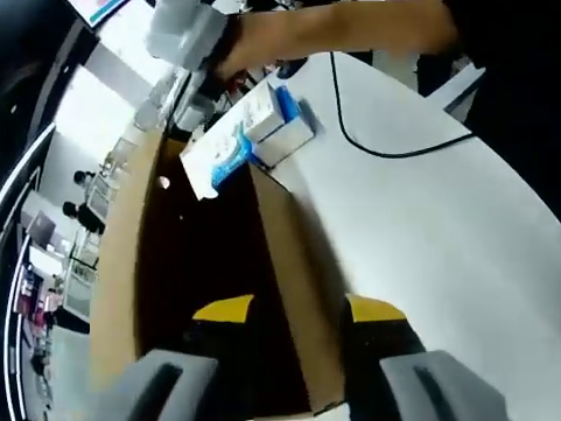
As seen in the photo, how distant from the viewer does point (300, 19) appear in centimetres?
17.4

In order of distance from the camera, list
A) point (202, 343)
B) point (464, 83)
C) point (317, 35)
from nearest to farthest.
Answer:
1. point (202, 343)
2. point (317, 35)
3. point (464, 83)

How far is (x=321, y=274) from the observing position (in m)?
0.281

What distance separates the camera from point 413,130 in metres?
0.275

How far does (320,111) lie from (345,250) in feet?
0.869

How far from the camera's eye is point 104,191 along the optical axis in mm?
2903

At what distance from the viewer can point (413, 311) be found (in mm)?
197

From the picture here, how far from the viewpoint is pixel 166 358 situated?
0.211ft

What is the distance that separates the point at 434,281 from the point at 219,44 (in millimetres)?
299

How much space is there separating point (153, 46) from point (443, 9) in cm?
29.8

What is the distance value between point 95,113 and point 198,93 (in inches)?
208.54

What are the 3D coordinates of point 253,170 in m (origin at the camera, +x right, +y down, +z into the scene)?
(-0.032, -0.047, 0.289)

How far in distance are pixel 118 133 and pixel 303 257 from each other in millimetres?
5276

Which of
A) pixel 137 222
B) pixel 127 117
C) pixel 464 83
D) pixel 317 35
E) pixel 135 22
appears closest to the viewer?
pixel 137 222

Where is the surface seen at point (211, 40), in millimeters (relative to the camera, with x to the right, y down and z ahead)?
(-63, -145, 170)

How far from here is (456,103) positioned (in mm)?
336

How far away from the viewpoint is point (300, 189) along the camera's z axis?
0.362 meters

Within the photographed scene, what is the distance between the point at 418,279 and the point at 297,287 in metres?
0.118

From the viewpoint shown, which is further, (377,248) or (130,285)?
(377,248)

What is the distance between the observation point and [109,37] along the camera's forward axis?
2762 mm

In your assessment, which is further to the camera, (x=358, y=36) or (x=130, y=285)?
(x=358, y=36)

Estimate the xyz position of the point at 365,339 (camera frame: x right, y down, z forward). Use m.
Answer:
(0.029, 0.047, 0.075)
